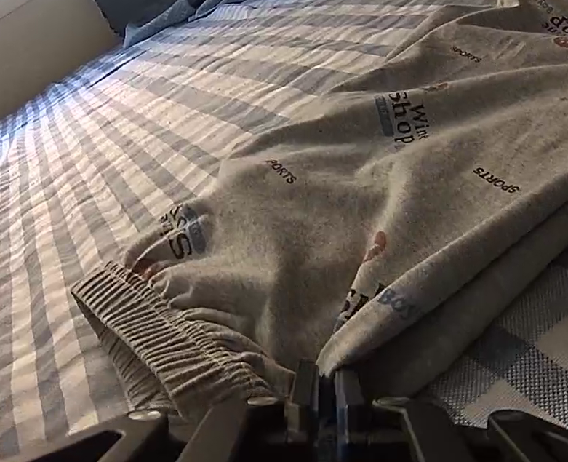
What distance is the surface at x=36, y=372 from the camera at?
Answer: 0.256m
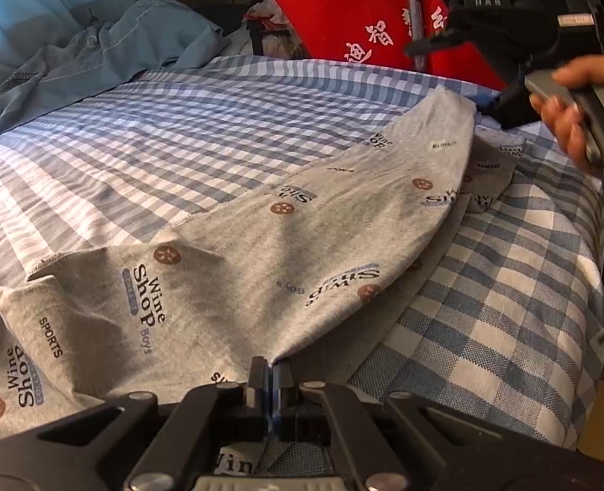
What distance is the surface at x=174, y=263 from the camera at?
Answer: 0.206m
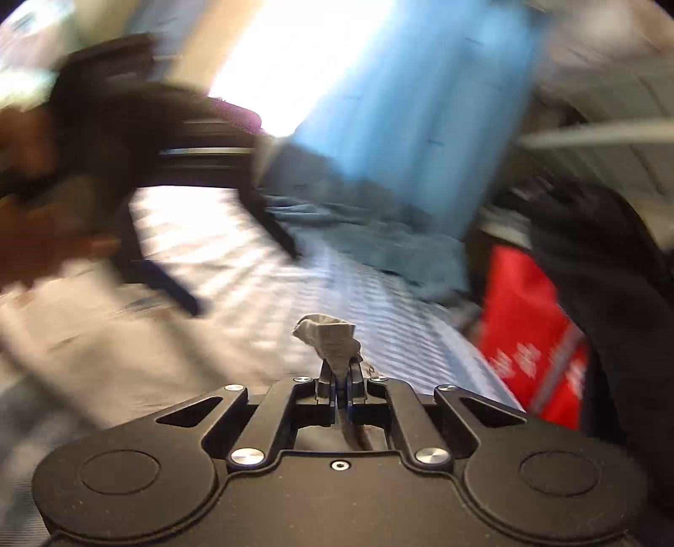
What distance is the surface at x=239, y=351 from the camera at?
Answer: 0.260m
